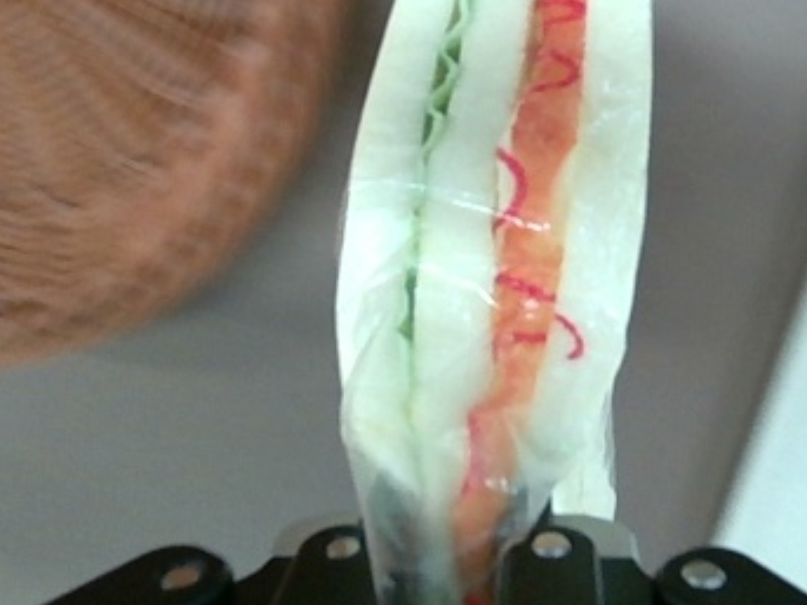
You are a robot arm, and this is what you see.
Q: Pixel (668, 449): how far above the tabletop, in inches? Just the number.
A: 0.0
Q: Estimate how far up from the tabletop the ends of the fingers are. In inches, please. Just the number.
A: 6.4
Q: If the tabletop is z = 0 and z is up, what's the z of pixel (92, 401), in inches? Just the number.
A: 0.0
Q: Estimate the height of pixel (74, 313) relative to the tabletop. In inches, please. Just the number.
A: 2.3
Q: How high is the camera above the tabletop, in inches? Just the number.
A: 11.8
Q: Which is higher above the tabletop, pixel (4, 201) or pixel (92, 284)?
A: pixel (92, 284)
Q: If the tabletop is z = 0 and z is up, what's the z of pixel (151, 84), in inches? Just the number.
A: 0.6
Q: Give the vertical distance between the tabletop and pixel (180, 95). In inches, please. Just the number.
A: 0.7
